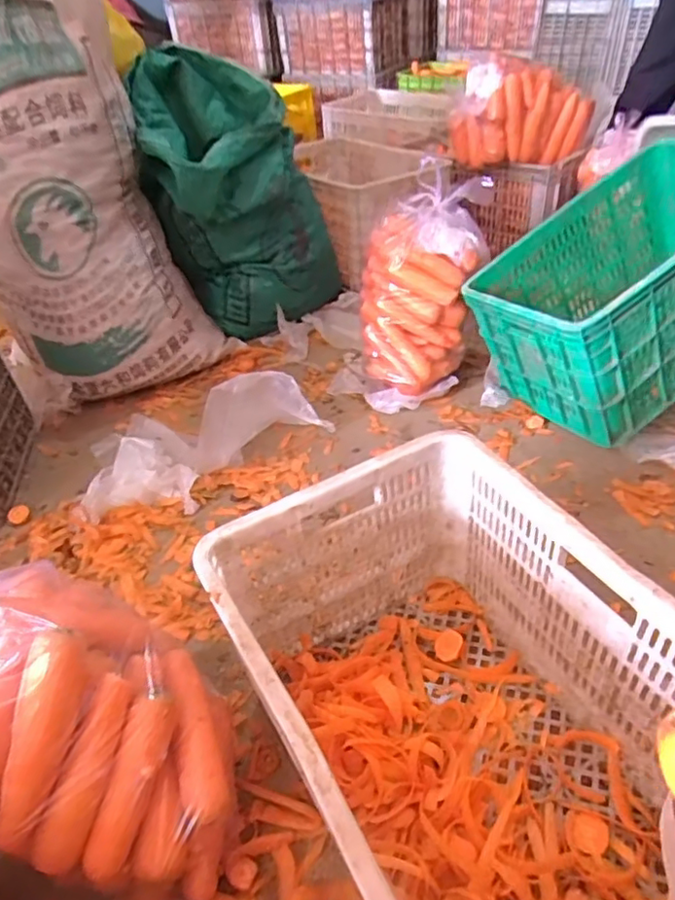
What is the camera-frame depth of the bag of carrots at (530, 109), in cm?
151.8
